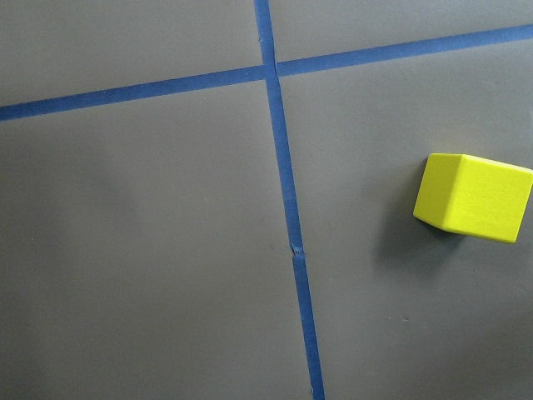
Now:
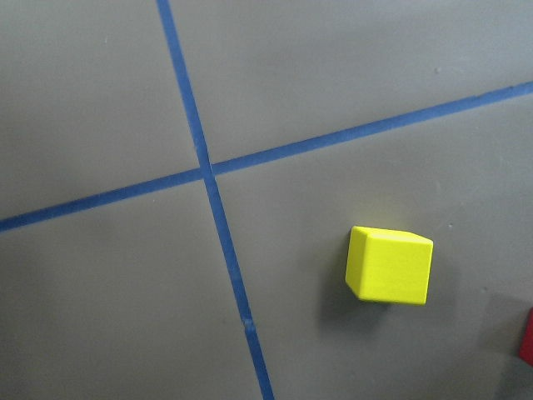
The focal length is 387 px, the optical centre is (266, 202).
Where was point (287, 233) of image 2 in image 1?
[354, 154]
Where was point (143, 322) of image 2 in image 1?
[180, 239]
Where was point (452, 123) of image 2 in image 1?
out of view
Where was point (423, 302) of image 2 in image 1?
[513, 240]
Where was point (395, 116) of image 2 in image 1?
[496, 28]
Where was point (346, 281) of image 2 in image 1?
[415, 214]
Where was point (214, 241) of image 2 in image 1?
[270, 154]
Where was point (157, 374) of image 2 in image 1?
[190, 298]
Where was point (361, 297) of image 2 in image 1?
[443, 227]
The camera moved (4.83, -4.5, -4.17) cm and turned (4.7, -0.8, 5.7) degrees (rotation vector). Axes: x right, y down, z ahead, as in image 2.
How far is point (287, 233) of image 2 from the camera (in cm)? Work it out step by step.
Match in image 1: (354, 154)
Lens distortion: small
With the camera's turn undone = (354, 154) rotated by (-4.7, 0.8, -5.7) degrees = (355, 177)
Shift in x = 355 - 287 = 68 px
Pixels from centre = 355 - 266 = 89 px
Depth = (focal length * move right - pixels from centre * move ahead) / shift = (387 * 4.83 - 89 * (-4.17)) / 68 = (1869.21 - (-371.13)) / 68 = 2240.34 / 68 = 32.9 cm
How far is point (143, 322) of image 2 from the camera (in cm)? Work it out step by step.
Match in image 1: (180, 239)
Lens distortion: small
With the camera's turn undone = (180, 239) rotated by (-4.7, 0.8, -5.7) degrees = (190, 279)
Shift in x = 190 - 143 = 47 px
Pixels from centre = 190 - 266 = -76 px
Depth = (focal length * move right - pixels from centre * move ahead) / shift = (387 * 4.83 - (-76) * (-4.17)) / 47 = (1869.21 - 316.92) / 47 = 1552.29 / 47 = 33.0 cm
